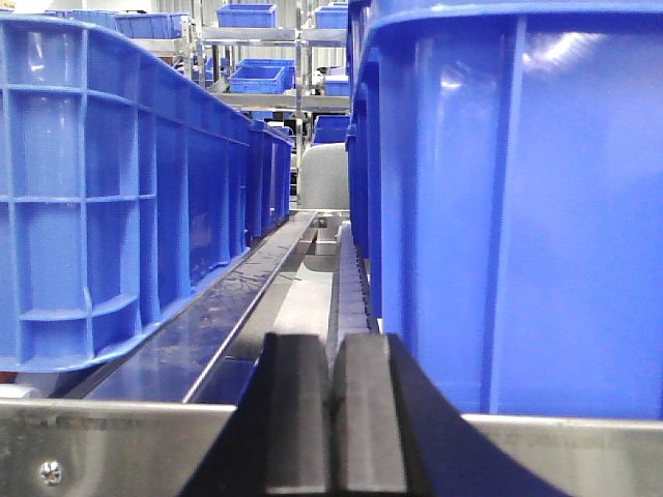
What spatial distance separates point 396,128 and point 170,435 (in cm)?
15.8

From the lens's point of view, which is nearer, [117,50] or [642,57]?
[642,57]

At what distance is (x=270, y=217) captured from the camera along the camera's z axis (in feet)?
2.722

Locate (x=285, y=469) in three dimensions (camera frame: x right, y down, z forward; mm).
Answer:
(-6, 33, 71)

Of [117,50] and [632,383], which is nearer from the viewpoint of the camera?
[632,383]

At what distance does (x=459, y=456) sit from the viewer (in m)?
0.070

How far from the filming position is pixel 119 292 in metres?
0.273

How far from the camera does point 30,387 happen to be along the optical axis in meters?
0.236

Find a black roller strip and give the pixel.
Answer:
[350,280]

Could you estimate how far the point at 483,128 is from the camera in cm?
19.0

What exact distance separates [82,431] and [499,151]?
19.7 centimetres

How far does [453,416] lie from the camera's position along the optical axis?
82mm

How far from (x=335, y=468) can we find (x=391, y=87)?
6.75 inches

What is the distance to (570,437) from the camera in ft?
0.624

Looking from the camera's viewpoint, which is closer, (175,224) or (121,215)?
(121,215)

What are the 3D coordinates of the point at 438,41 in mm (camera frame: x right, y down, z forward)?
(39, -68, 184)

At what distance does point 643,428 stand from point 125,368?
0.724 feet

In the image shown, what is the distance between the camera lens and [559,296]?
0.646ft

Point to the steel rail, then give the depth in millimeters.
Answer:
(114, 446), 208 millimeters

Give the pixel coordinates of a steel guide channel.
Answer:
[260, 290]
